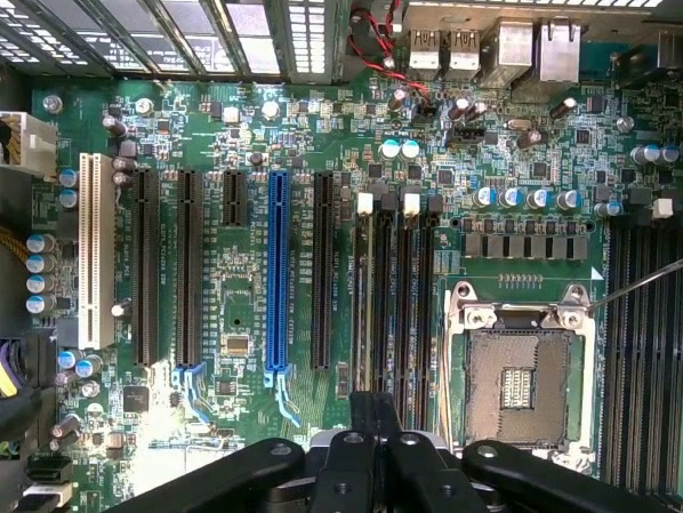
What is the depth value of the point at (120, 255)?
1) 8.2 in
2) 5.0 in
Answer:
1)
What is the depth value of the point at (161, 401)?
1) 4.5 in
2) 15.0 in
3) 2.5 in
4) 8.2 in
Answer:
4)
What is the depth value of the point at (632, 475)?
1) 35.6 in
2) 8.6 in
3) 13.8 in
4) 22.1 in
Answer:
2)
